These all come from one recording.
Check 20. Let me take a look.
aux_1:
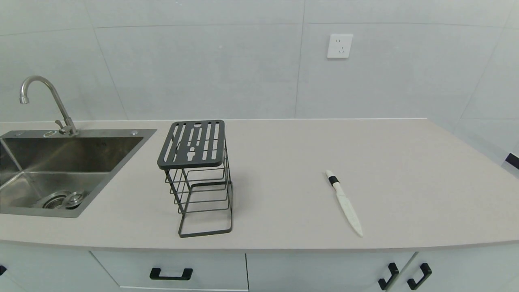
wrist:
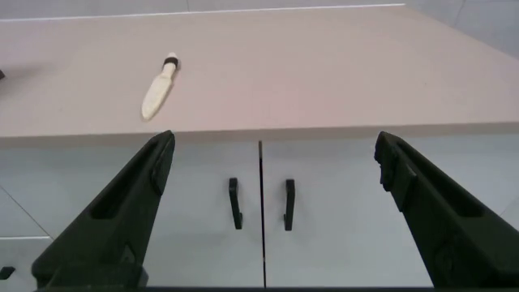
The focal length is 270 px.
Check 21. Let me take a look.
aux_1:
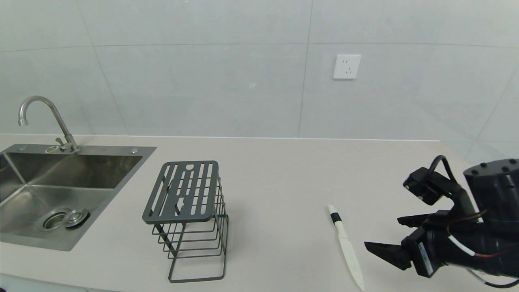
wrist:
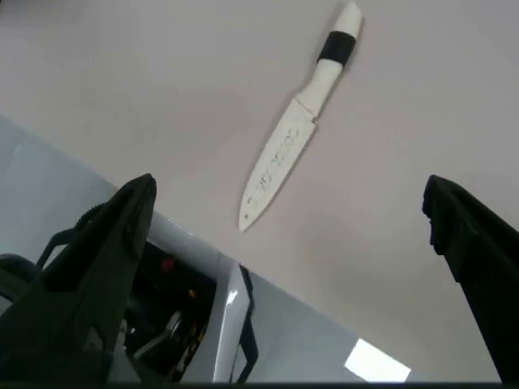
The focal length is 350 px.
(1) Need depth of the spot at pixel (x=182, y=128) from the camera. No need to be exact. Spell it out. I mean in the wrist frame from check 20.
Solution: Thirty-four centimetres
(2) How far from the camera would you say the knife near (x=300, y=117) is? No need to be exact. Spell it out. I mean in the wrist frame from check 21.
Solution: Twenty-nine centimetres
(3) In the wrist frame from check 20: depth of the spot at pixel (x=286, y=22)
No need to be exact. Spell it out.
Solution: Sixty-three centimetres
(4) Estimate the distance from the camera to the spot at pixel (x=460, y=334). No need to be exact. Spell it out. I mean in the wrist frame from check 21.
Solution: Twenty-nine centimetres
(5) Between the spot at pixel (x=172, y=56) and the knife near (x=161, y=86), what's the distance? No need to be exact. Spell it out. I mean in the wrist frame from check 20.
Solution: Twelve centimetres
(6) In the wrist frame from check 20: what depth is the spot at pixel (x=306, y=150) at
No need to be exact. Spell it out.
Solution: Thirty-four centimetres
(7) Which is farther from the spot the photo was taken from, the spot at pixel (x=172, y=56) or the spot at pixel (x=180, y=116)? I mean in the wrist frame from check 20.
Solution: The spot at pixel (x=172, y=56)
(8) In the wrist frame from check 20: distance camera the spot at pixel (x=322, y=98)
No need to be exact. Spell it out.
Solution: Thirty-nine centimetres
